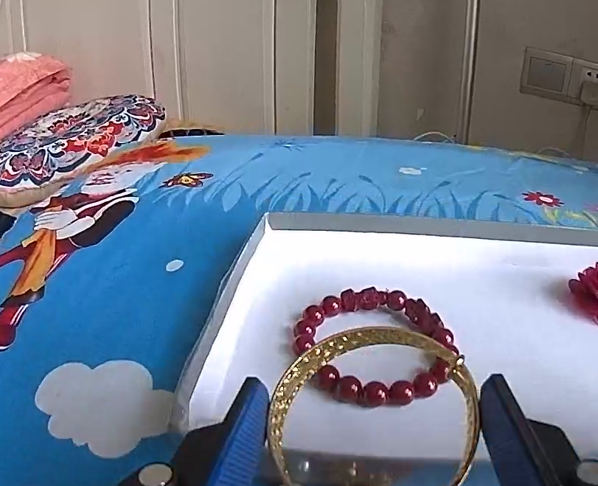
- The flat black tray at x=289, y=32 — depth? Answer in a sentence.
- I don't see the flat black tray anywhere in the frame.
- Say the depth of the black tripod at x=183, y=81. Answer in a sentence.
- I can't tell, because I don't see any black tripod.
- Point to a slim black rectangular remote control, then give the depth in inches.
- No slim black rectangular remote control in view, so I can't say.
